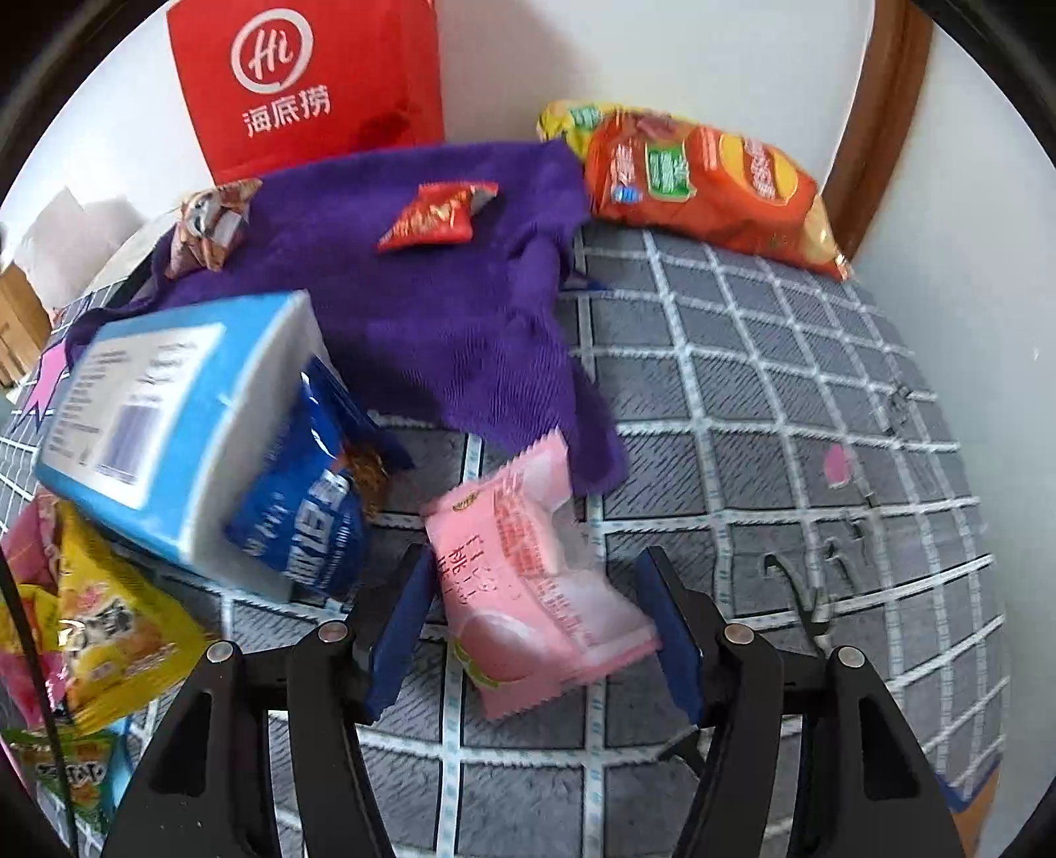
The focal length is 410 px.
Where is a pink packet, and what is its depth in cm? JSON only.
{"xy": [536, 618], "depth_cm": 9.1}
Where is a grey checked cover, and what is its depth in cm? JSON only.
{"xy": [731, 367], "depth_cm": 16.8}
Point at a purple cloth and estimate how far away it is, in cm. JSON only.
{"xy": [453, 338], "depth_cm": 12.5}
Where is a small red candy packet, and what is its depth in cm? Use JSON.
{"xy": [437, 216], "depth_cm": 19.7}
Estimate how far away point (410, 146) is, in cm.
23.0
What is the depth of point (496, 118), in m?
0.317
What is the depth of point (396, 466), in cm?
13.9
